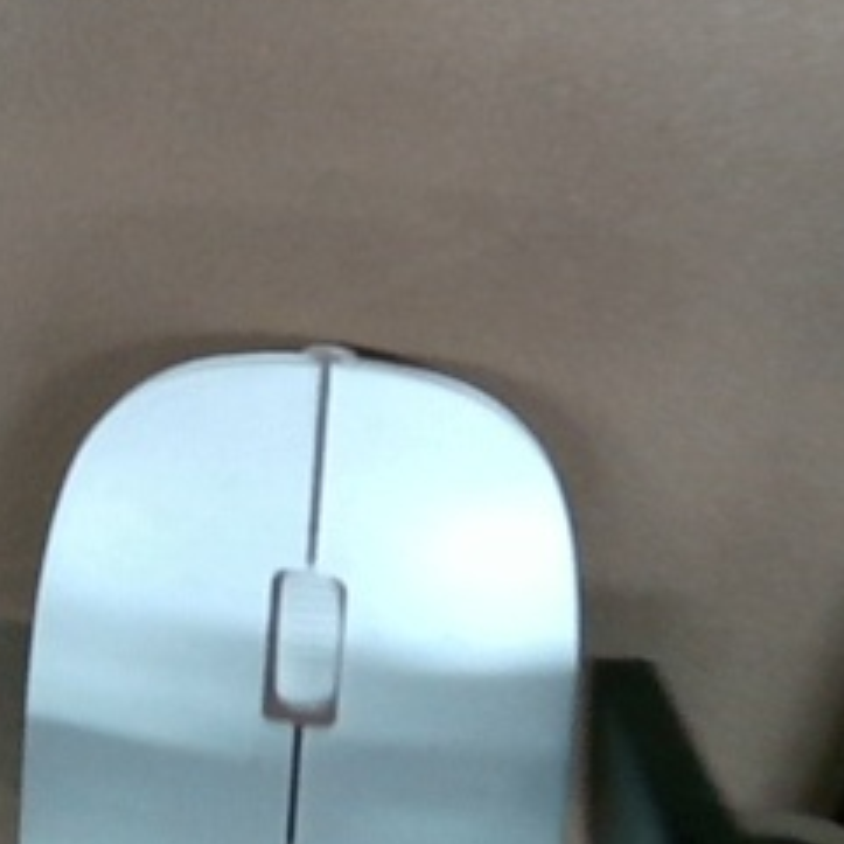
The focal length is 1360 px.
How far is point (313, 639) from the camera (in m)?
0.129
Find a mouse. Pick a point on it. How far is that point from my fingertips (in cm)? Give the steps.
Where the fingertips would meet: at (241, 755), depth ≈ 16.4 cm
Mouse: at (302, 656), depth ≈ 12.9 cm
Forward = object depth - fingertip depth = 12.9 - 16.4 = -3.5 cm
Right of the fingertips ≈ 0.8 cm
Down from the fingertips ≈ -2.3 cm
Distance = sqrt(forward^2 + right^2 + down^2) = sqrt((-3.5)^2 + 0.8^2 + (-2.3)^2) = 4.3 cm
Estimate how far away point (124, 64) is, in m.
0.142
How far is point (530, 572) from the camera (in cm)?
13.0
